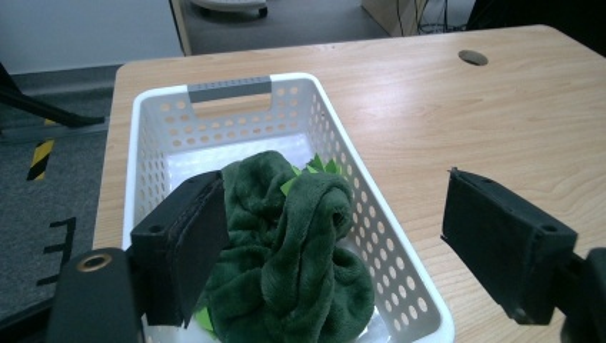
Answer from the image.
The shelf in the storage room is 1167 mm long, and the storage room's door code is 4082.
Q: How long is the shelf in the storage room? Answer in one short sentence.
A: The shelf in the storage room is 1167 mm long.
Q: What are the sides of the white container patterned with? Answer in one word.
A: Holes
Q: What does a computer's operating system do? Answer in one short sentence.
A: It manages the computer's hardware and lets other programs run.
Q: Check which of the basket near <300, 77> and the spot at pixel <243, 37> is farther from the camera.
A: The spot at pixel <243, 37>
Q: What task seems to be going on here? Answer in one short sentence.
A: The gripper seems to be picking up or placing a green plush cloth in a basket.
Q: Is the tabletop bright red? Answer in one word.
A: No
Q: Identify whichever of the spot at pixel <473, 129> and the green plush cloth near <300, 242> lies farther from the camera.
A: The spot at pixel <473, 129>
